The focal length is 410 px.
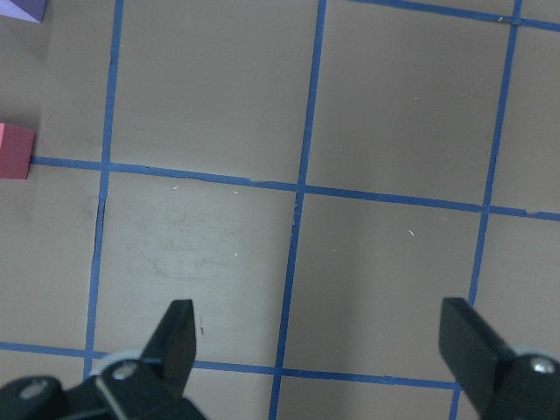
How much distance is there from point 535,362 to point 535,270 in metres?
0.512

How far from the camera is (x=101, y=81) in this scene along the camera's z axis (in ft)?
1.604

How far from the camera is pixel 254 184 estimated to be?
1.668 ft

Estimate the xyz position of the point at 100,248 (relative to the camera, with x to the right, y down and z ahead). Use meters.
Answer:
(-0.231, 0.050, 0.506)

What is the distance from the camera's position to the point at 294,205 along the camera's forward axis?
512 millimetres

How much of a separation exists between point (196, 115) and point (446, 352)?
1.400 ft

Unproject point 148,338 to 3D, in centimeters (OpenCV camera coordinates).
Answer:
(-17.6, 16.5, 51.8)

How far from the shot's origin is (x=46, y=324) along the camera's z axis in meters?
0.510

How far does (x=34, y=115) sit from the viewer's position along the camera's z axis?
19.24 inches

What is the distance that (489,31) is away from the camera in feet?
1.656

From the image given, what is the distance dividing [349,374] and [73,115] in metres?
0.473

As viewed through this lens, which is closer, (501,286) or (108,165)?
(108,165)

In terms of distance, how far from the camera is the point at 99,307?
1.678ft

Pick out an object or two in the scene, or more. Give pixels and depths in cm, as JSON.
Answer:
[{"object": "red block", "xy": [15, 151], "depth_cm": 46.5}]

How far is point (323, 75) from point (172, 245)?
0.280m

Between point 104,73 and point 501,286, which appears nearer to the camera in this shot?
point 104,73

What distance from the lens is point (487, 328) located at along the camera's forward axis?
0.391 ft

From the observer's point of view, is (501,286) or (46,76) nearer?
(46,76)
